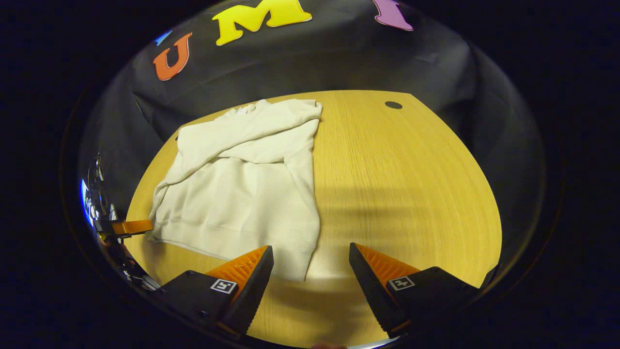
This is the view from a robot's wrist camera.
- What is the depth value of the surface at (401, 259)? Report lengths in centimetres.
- 15.1 centimetres
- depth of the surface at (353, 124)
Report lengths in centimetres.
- 33.1 centimetres
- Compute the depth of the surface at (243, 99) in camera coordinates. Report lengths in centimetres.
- 52.5 centimetres
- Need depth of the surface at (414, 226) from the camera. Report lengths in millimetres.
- 173 millimetres
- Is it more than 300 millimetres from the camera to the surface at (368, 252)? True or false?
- false
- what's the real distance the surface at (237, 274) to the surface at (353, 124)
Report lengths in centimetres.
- 36.5 centimetres
